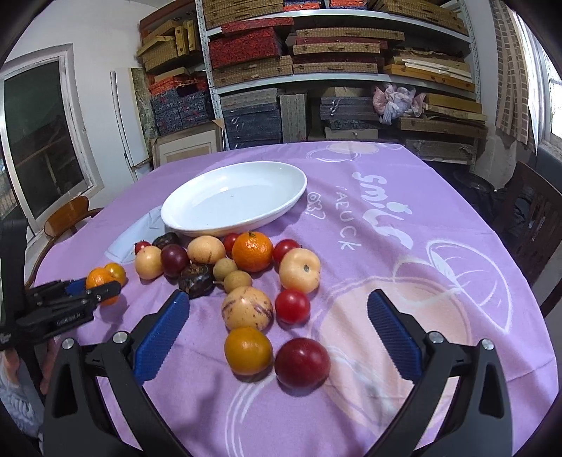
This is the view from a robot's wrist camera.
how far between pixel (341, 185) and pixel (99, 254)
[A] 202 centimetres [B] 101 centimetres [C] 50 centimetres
[C]
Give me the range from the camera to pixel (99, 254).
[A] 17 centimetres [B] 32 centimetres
[B]
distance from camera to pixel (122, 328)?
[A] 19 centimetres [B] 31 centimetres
[A]
